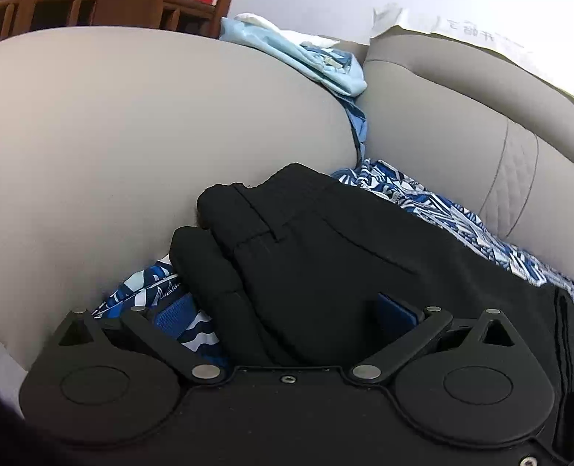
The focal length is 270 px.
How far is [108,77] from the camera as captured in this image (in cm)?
13.2

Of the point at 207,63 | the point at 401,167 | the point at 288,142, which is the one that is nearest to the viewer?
the point at 207,63

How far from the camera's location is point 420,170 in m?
0.458

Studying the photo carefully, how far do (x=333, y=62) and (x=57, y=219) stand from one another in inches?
22.61

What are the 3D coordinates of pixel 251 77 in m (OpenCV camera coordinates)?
(-0.040, -0.169, 0.262)

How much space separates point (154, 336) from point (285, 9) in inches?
43.17

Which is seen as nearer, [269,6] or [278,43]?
[278,43]

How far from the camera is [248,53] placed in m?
0.323

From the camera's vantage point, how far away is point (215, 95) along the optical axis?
0.207 metres

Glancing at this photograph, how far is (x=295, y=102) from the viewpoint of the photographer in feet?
1.040

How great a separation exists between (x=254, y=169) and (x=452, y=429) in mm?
226

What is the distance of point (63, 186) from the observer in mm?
102

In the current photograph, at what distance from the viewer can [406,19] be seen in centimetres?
42.4

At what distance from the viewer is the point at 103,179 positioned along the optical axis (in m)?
0.122

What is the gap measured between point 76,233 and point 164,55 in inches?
6.73

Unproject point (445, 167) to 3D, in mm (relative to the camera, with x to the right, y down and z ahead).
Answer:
(294, -121, 434)

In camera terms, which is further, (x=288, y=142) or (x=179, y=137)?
(x=288, y=142)
